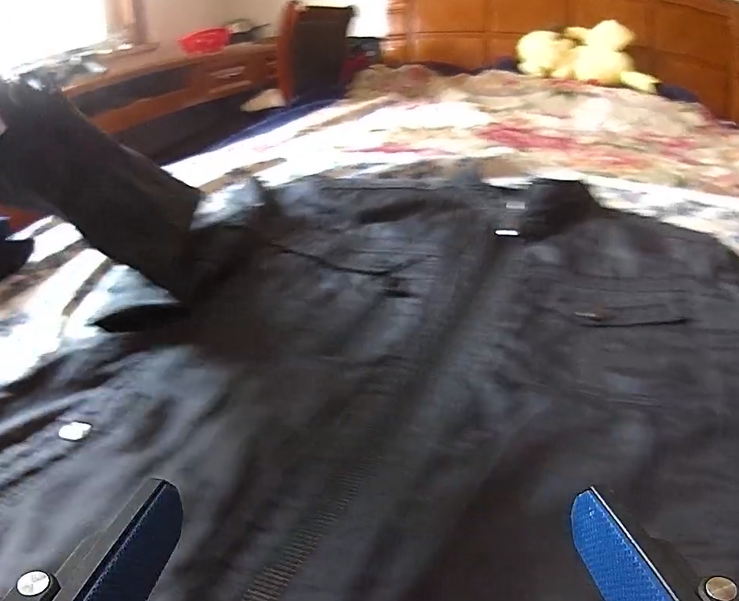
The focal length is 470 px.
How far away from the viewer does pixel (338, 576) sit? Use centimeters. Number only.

14.8

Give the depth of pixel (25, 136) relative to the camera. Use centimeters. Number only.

21.6

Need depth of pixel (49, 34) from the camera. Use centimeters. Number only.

130.2

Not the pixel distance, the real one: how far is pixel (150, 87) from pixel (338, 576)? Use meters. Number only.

1.560

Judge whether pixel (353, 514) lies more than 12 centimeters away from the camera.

yes

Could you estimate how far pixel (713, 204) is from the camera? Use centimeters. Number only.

51.5

